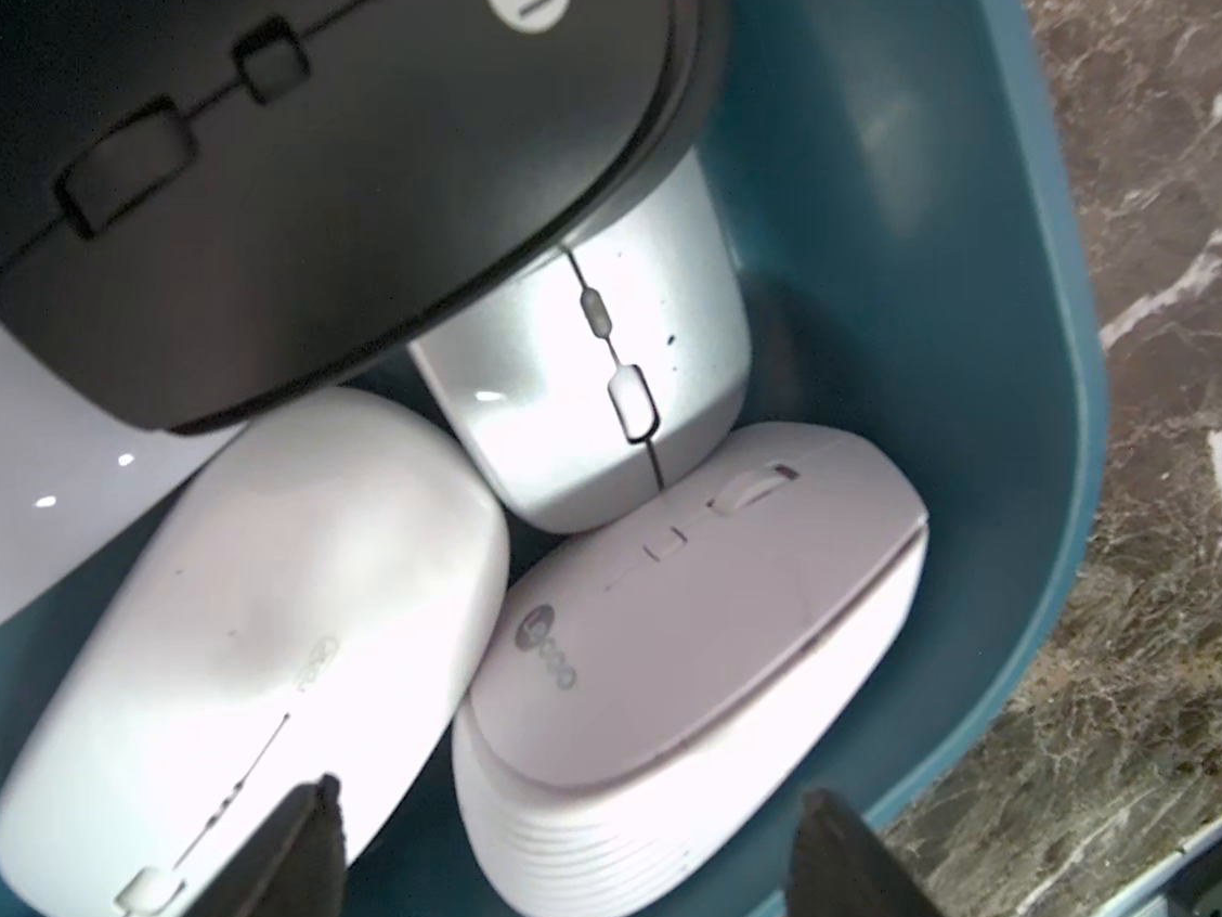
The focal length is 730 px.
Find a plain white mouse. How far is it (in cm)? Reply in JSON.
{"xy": [589, 370], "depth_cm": 12.2}
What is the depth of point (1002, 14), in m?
0.082
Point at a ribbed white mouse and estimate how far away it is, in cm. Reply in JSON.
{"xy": [690, 641], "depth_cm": 11.6}
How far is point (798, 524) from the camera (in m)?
0.124
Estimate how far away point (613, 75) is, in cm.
7.9
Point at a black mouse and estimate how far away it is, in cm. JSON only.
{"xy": [329, 40], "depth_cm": 7.4}
